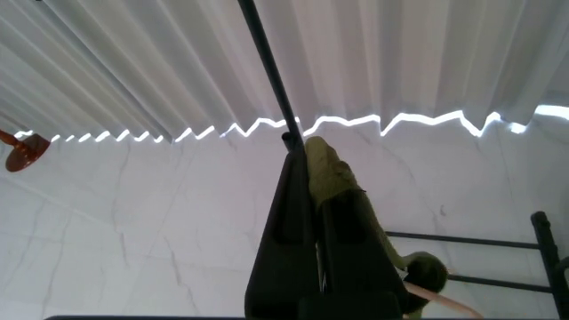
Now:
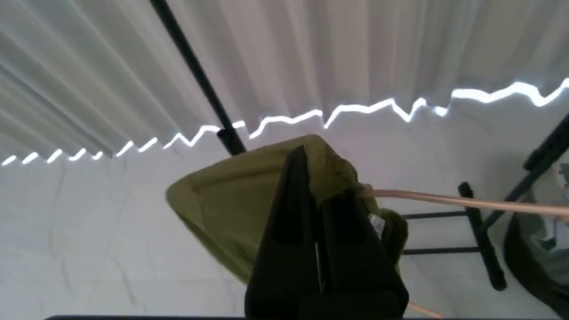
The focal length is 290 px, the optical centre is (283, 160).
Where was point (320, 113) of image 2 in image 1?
[378, 119]
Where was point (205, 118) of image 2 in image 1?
[263, 111]
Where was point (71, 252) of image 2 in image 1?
[129, 226]
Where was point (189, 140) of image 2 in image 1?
[245, 130]
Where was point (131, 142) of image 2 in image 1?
[189, 129]
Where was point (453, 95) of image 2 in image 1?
[537, 111]
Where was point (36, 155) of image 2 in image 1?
[107, 133]
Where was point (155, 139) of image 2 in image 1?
[212, 127]
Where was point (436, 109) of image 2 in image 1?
[512, 126]
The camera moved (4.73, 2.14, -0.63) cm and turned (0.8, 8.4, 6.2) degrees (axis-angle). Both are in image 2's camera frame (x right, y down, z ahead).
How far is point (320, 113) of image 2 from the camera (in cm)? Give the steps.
In image 1: (378, 119)
Lens distortion: small
Corrected for the turn = (378, 119) rotated by (-0.8, -8.4, -6.2) degrees = (328, 117)
Shift in x = 328 - 320 = 8 px, too small to triangulate
Estimated depth ≈ 152.2 cm
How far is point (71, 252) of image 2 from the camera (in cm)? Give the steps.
In image 1: (129, 226)
Lens distortion: small
Corrected for the turn = (129, 226) rotated by (-0.8, -8.4, -6.2) degrees = (78, 257)
Shift in x = 78 - 71 = 7 px, too small to triangulate
Estimated depth ≈ 146.1 cm
